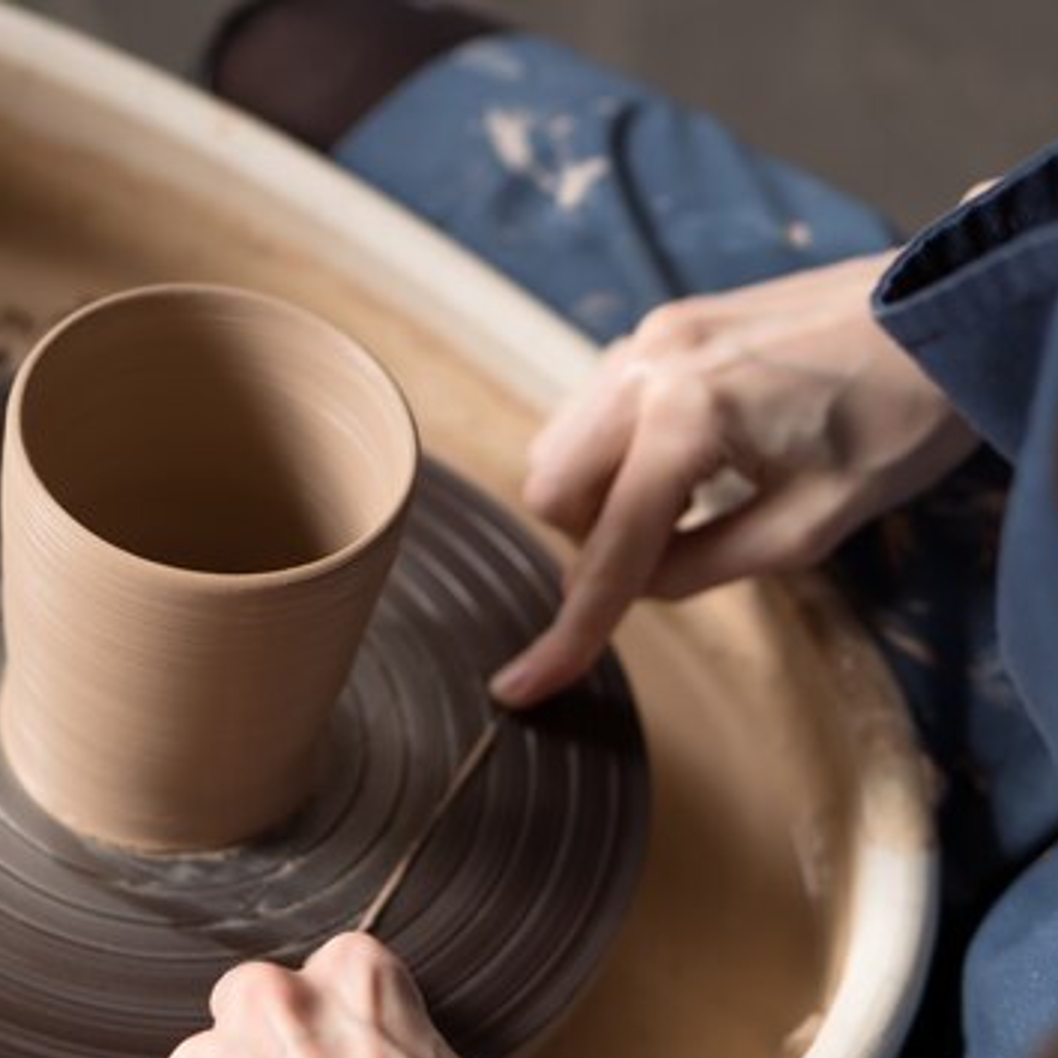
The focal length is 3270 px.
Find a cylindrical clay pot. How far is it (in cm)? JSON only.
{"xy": [189, 557], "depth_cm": 81.3}
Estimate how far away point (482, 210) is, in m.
0.97
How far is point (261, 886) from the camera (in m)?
0.78
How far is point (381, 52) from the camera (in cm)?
100.8
